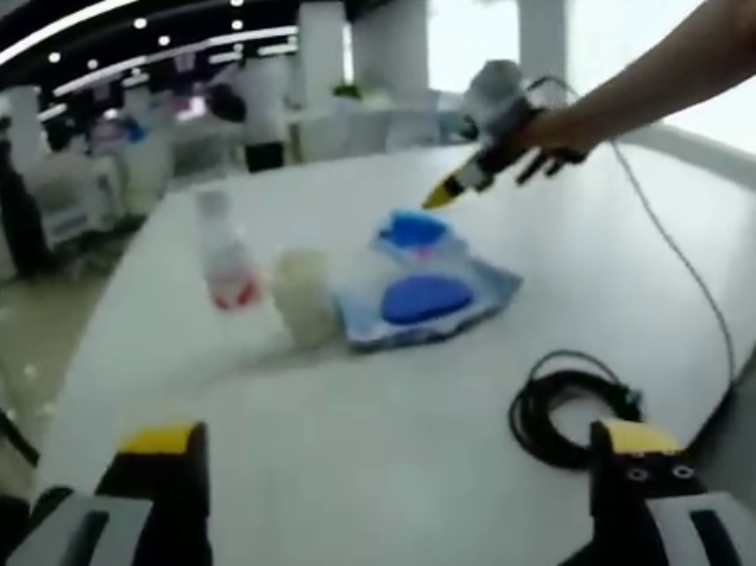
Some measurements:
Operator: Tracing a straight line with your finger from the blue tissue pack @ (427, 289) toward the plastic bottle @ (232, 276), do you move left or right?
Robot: Left
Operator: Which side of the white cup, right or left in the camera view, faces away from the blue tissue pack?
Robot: Left
